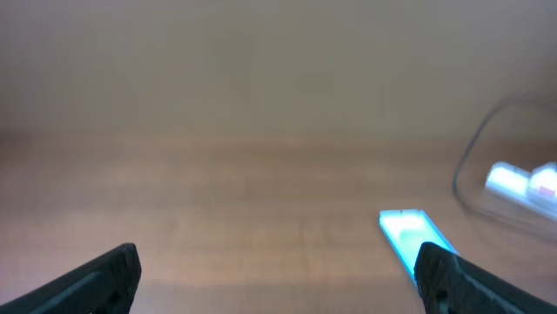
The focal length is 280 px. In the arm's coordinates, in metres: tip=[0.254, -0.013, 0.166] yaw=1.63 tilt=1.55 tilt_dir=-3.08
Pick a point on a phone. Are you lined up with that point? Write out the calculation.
Phone: pixel (409, 228)
Spot straight below the gripper: below the picture
Offset right in the picture ≈ 0.191 m
Offset up in the picture ≈ 0.230 m
Picture right, in the arm's axes = (cos(yaw), sin(yaw)) = (cos(1.63), sin(1.63)) = (-0.059, 0.998)
Picture up, in the arm's axes = (-sin(yaw), cos(yaw)) = (-0.998, -0.059)
Move = offset right · picture right + offset up · picture up = 0.191 · (-0.059, 0.998) + 0.230 · (-0.998, -0.059) = (-0.241, 0.177) m
Target = tip + move = (0.254, -0.013) + (-0.241, 0.177) = (0.013, 0.164) m
Distance to move = √((-0.241)² + 0.177²) = 0.299 m
Lined up (within 0.02 m)? 0.299 ≥ 0.02, so no
